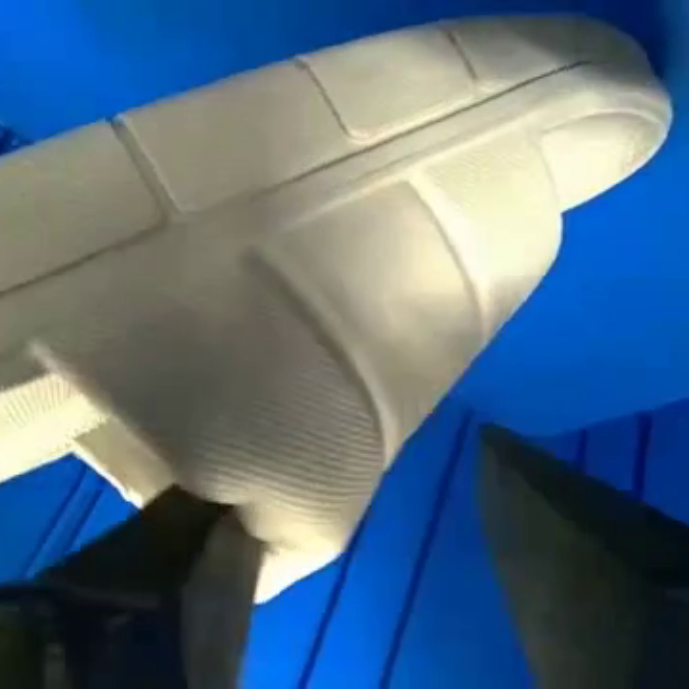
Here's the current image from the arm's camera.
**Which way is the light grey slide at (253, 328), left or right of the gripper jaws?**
left

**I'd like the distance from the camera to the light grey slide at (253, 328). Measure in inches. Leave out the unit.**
3.4

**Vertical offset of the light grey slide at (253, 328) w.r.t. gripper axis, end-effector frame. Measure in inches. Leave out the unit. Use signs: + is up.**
+1.1

